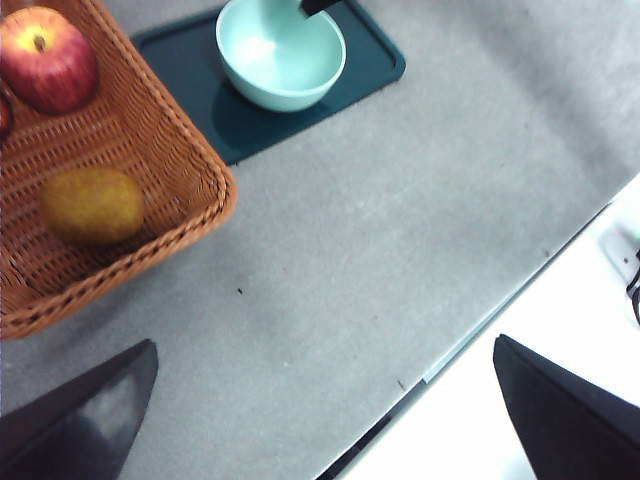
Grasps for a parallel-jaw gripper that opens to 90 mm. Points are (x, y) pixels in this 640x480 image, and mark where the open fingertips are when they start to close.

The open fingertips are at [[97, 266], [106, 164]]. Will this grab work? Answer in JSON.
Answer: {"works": true}

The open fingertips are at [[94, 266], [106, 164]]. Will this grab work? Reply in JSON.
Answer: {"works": true}

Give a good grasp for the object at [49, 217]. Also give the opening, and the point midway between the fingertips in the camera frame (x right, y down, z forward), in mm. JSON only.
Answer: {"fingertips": [[87, 264], [106, 165]], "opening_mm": 85, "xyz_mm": [-180, -22, 357]}

